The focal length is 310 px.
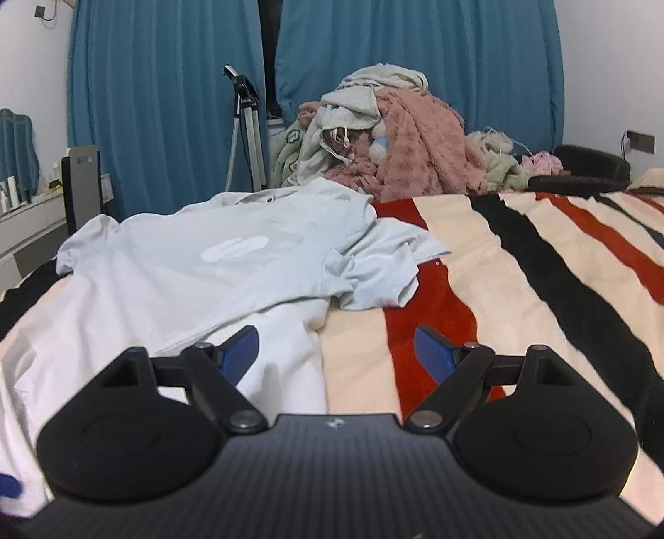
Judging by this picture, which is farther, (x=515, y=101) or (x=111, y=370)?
(x=515, y=101)

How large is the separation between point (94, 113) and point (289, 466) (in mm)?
2365

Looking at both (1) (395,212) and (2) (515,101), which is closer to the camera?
(1) (395,212)

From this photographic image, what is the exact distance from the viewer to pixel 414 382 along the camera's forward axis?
214 millimetres

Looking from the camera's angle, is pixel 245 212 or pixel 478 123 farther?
pixel 478 123

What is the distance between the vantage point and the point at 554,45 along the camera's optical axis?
108.7 cm

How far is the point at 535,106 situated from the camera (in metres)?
1.272

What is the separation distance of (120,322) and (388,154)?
0.923 metres

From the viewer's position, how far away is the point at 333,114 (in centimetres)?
105.0

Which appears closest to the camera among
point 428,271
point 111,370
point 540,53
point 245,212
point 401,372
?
point 111,370

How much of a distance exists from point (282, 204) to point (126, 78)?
5.985 ft

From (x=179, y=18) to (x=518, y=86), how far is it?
195.5cm

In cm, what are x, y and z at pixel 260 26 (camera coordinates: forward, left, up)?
(128.7, 41.8, 125.1)

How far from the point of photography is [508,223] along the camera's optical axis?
0.468 m

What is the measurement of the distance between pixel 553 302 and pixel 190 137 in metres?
1.810

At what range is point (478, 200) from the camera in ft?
1.819

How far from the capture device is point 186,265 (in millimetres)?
397

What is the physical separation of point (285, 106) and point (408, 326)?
1.461 meters

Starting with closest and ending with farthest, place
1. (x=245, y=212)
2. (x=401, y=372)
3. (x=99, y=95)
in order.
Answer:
(x=401, y=372), (x=245, y=212), (x=99, y=95)

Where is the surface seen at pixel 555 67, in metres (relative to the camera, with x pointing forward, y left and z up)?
(1.143, -1.218, 1.062)

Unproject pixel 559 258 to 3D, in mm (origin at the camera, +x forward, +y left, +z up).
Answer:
(367, -324, -1)

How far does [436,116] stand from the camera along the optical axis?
977 mm

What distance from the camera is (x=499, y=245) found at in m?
0.413
